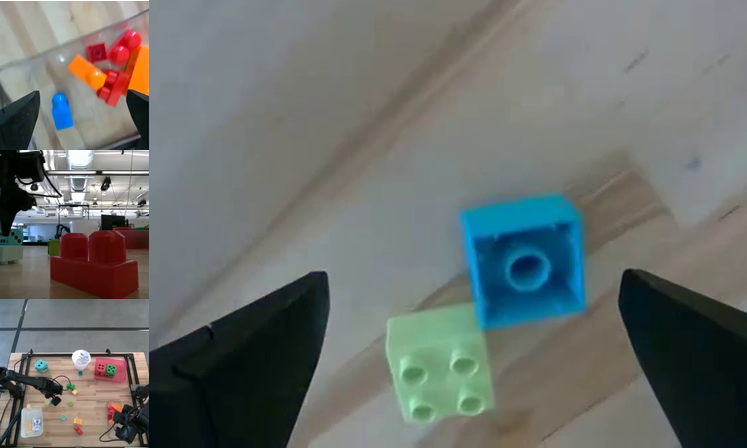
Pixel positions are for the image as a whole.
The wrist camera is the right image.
To line up with the blue brick at (523, 262), the gripper must shift right.
To point straight at the light green brick at (439, 365), the robot's hand shifts in its camera picture down.
Relative to the end effector, the light green brick at (439, 365) falls on the left.
